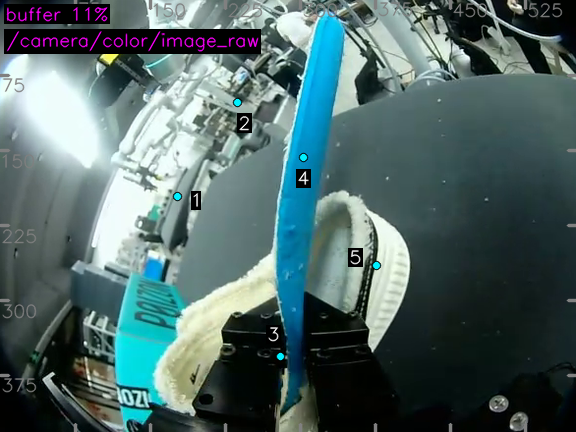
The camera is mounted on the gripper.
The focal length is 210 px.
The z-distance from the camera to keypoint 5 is 10.3cm.
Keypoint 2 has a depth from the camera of 184.8cm.
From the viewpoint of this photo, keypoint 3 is 6.7cm away.
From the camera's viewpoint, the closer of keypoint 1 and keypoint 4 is keypoint 4.
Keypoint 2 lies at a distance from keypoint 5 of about 218.3cm.
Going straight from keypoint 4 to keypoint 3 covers 7.4cm.
